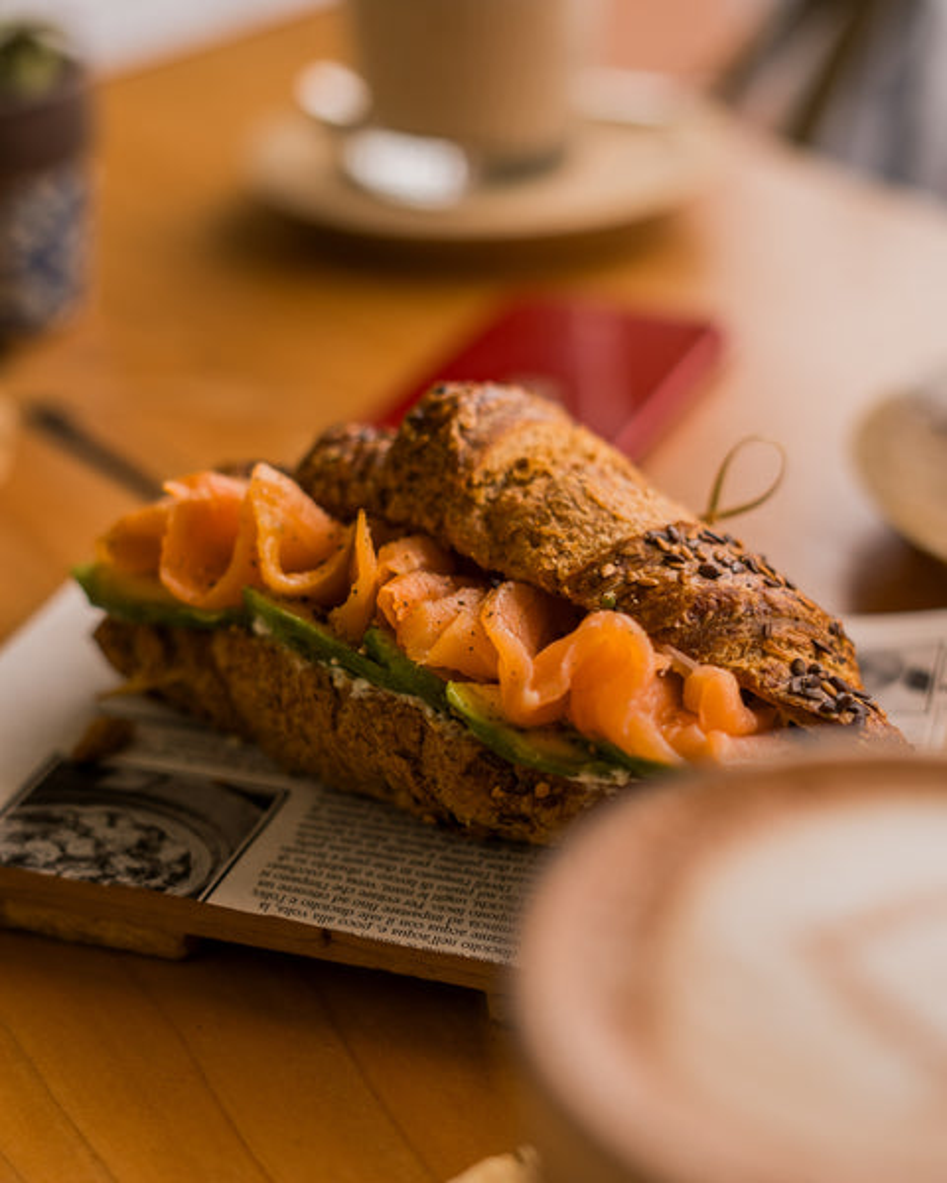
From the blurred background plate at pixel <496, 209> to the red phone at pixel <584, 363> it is 13.0 cm.
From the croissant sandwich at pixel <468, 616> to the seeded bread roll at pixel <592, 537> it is 3.0 cm.
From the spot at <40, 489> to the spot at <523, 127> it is 22.0 cm.
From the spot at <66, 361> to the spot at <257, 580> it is 24.8 cm.
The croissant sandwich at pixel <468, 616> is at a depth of 46.3 cm.
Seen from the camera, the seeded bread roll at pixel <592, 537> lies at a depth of 47.3 cm.
